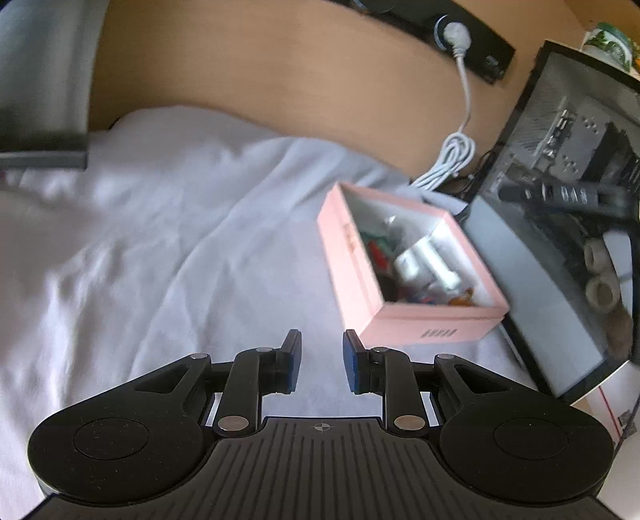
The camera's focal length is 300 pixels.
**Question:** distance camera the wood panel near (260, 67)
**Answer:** 31.9 cm

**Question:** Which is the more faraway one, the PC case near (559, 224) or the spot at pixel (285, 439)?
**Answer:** the PC case near (559, 224)

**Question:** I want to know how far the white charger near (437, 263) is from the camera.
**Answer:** 36.5 cm

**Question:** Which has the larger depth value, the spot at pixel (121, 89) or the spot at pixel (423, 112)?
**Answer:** the spot at pixel (423, 112)

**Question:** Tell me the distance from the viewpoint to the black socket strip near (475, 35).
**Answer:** 30.0 cm

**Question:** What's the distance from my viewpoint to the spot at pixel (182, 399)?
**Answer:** 6.6 cm

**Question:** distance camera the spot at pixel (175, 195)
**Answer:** 31.6 cm

